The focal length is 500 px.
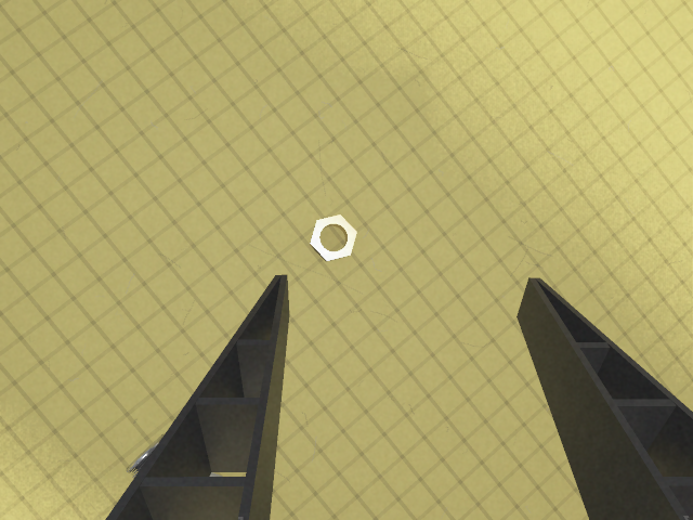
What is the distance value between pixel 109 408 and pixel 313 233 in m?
0.101

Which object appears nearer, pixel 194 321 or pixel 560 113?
pixel 194 321

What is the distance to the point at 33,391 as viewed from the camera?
18.3 cm

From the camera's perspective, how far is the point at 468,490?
7.85 inches

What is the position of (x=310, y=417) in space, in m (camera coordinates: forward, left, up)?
(0.194, 0.014, -0.062)

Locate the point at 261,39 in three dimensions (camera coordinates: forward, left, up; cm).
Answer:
(19.8, 3.4, 8.8)

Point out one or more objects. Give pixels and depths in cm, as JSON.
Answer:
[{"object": "nut", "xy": [343, 228], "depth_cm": 19.0}]

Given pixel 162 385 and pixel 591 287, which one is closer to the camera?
pixel 162 385

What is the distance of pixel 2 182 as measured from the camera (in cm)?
18.5

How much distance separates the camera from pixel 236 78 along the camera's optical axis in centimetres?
19.7

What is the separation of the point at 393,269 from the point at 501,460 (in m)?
0.090

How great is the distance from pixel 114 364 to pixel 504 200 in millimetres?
167

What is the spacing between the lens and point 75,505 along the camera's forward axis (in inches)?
7.21

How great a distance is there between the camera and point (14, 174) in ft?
0.610

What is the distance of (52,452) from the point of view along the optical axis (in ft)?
0.600

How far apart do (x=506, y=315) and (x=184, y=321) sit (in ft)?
0.423

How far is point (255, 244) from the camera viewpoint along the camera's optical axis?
194mm
